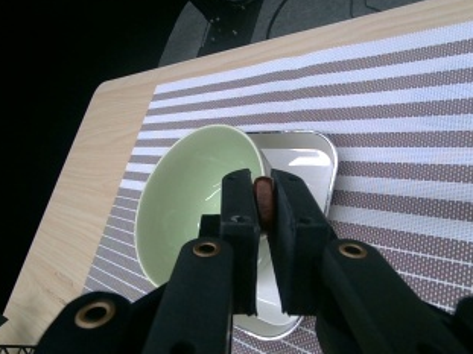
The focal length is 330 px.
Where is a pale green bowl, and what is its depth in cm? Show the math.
Pixel: (216, 151)
Endpoints: (137, 249), (242, 133)
Size in the image = √((242 − 137)² + (249 − 133)²) = 156 px
Physical size ≈ 11.9 cm
Distance from the camera = focal length × physical size ÷ size in the image = 330 × 11.9 ÷ 156 = 25.2 cm
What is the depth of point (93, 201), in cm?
46.0
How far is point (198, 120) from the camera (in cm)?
37.4
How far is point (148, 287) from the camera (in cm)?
32.8
